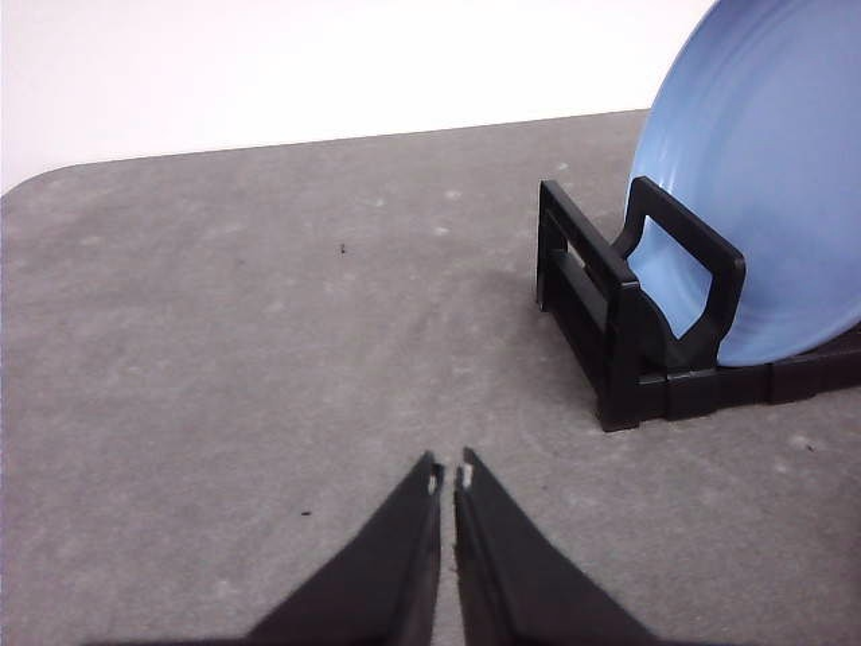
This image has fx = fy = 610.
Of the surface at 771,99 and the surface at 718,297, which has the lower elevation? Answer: surface at 718,297
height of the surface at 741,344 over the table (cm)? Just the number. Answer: 3.3
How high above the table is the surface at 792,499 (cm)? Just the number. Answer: 0.0
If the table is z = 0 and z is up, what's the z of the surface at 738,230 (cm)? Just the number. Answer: 5.7
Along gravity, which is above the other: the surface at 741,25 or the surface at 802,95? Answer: surface at 741,25
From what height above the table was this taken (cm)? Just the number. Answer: 20.6
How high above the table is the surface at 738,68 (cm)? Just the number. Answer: 12.5
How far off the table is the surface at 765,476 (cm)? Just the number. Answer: 0.0
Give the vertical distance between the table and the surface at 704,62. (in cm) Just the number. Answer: 12.6
